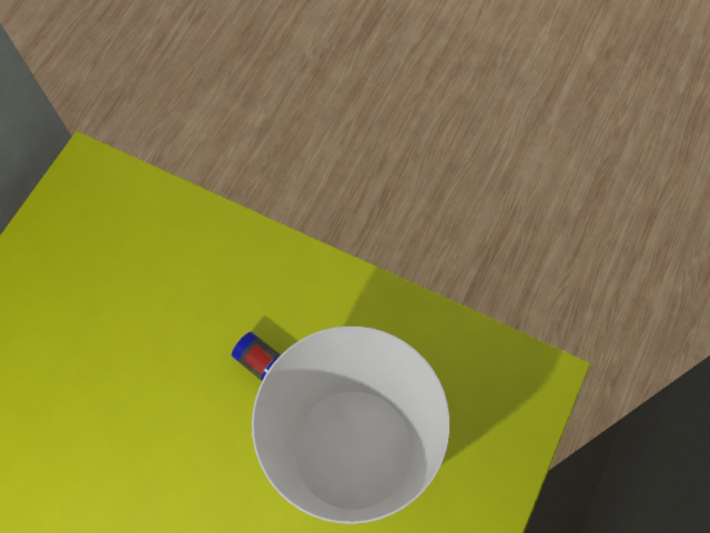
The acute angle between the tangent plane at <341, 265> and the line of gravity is 90°.
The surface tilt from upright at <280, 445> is 11°.
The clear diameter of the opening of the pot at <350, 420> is 22 cm.
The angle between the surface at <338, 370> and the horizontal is 79°.
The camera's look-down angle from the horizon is 67°.
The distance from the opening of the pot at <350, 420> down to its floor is 19 cm.
